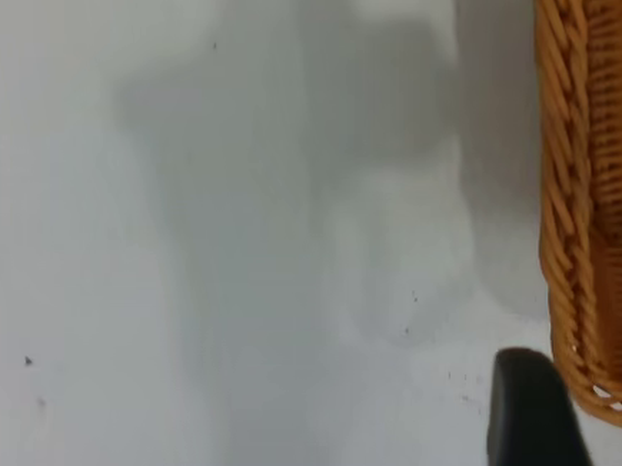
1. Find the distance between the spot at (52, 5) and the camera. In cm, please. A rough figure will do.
About 35 cm.
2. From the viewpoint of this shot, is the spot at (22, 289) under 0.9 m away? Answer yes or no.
Yes.
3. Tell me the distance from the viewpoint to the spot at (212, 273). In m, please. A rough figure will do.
About 0.39 m.
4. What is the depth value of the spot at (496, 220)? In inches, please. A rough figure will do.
About 15 in.
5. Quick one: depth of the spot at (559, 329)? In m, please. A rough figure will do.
About 0.30 m.
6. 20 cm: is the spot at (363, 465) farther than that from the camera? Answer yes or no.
Yes.
